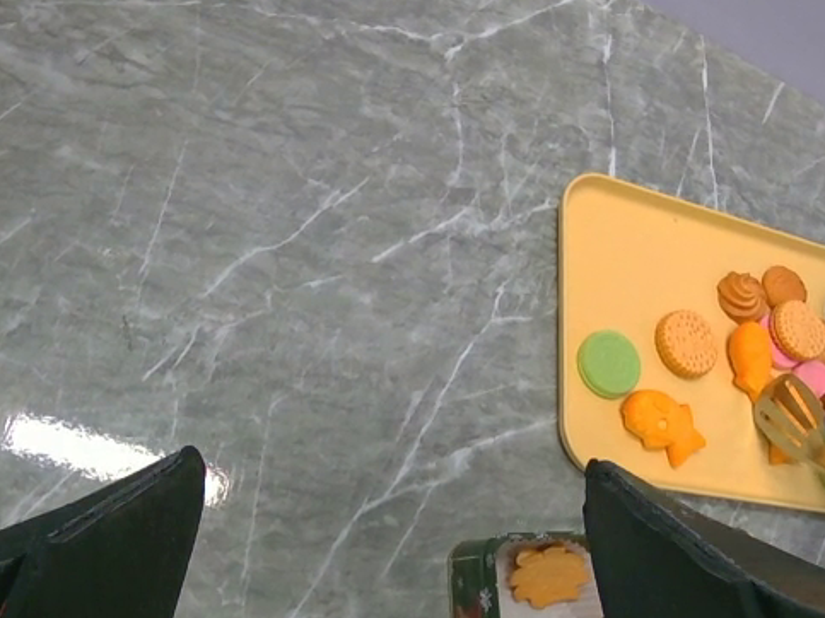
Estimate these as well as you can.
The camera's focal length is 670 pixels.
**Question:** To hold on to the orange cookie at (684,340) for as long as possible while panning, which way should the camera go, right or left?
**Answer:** right

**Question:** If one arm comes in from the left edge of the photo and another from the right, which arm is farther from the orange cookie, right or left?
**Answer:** left

